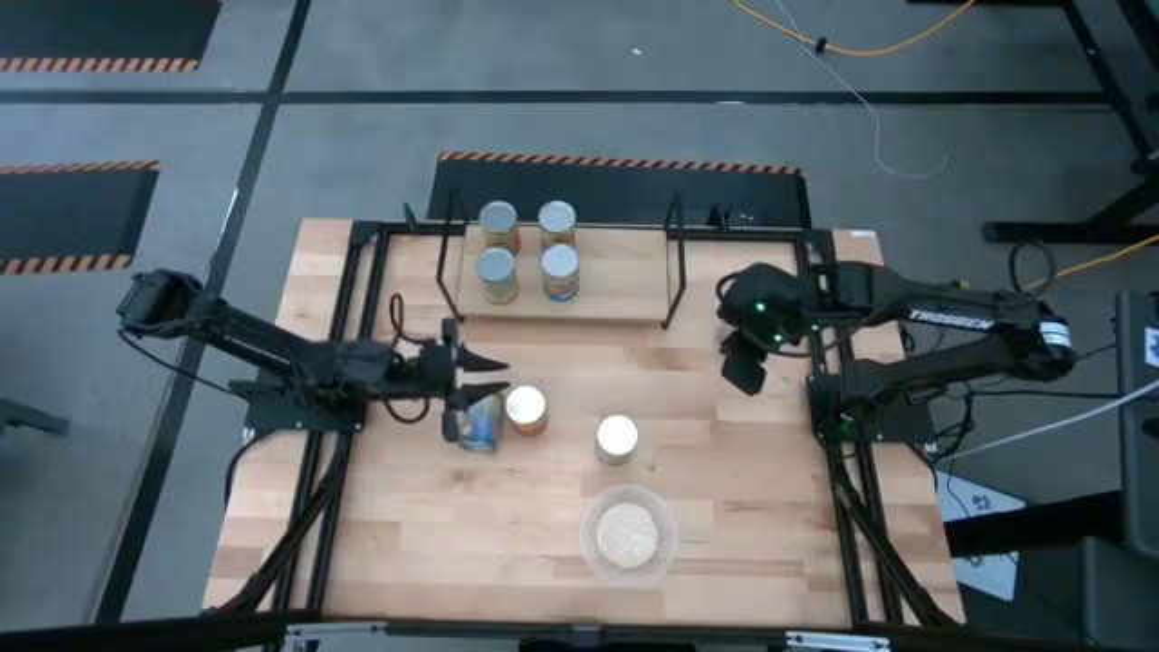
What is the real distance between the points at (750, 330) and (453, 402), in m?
0.430
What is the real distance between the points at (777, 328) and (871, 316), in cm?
12.6
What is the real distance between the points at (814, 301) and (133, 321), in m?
0.855
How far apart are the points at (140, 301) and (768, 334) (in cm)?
82.6
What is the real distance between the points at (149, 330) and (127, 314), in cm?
3.7
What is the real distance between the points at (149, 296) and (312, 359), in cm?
21.1
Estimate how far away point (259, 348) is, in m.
0.767
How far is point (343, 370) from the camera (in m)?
0.803
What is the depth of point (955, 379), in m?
0.809
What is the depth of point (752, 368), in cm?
79.9
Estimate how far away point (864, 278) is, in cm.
68.1
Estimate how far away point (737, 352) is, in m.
0.804
